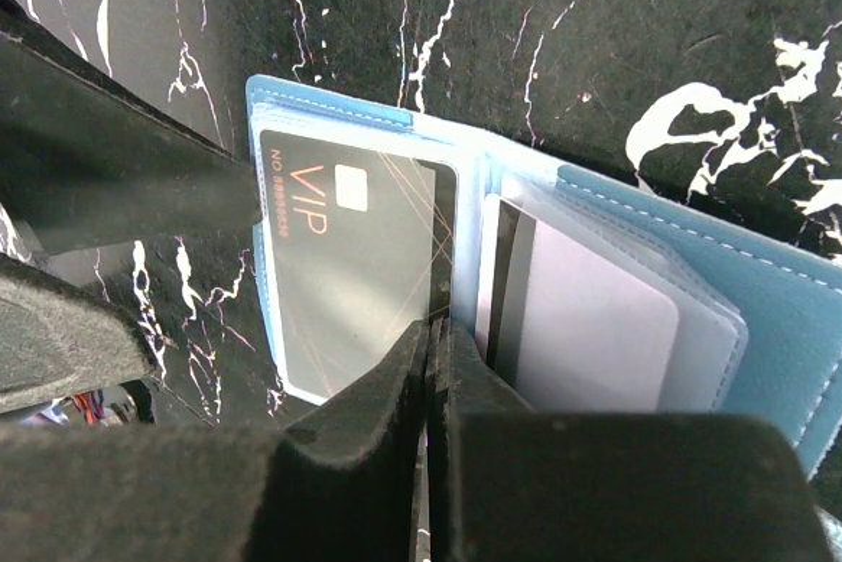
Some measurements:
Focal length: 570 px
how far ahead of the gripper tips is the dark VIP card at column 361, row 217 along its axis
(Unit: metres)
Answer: The remaining forward travel before the fingers are even with the dark VIP card at column 361, row 217 is 0.018 m.
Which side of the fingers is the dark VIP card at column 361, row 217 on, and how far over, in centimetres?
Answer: The TCP must translate sideways to align with the dark VIP card at column 361, row 217, by 1.7 cm to the left.
